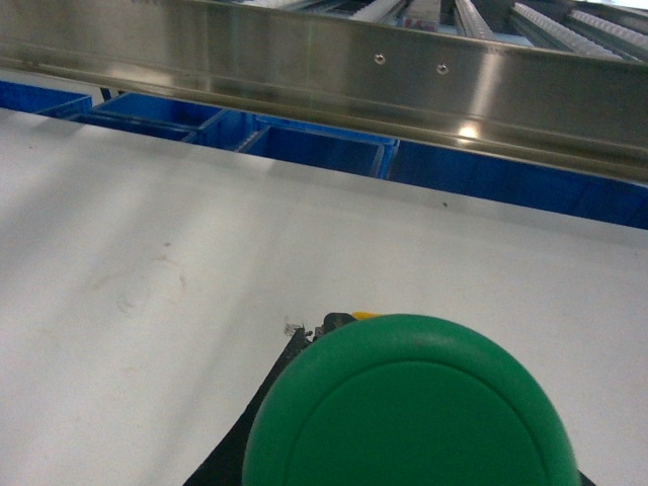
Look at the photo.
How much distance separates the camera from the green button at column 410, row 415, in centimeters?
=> 6.3 centimetres
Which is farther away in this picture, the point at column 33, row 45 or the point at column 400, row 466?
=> The point at column 33, row 45
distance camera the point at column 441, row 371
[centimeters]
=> 6.4 centimetres
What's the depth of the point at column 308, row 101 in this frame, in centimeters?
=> 41.1 centimetres
